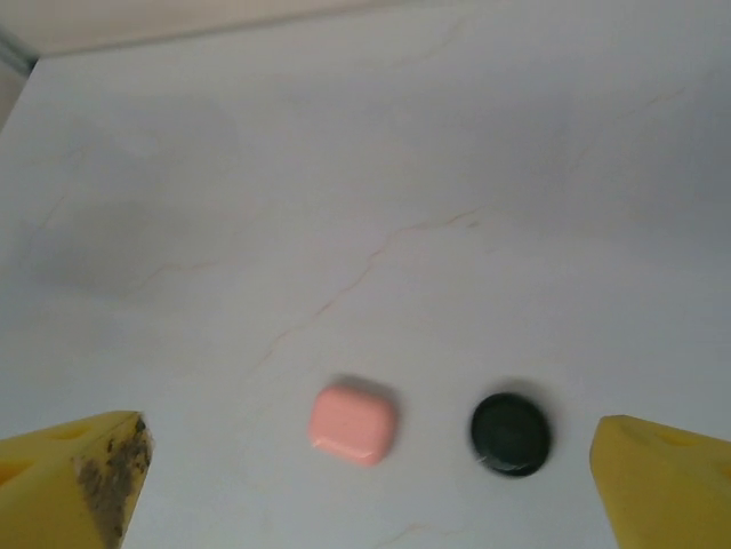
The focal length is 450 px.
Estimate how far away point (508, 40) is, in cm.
38.2
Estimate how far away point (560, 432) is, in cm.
27.2
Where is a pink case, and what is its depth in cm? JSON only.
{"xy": [355, 422], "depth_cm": 30.2}
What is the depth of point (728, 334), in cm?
25.9
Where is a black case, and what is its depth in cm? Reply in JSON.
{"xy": [511, 432], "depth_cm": 26.4}
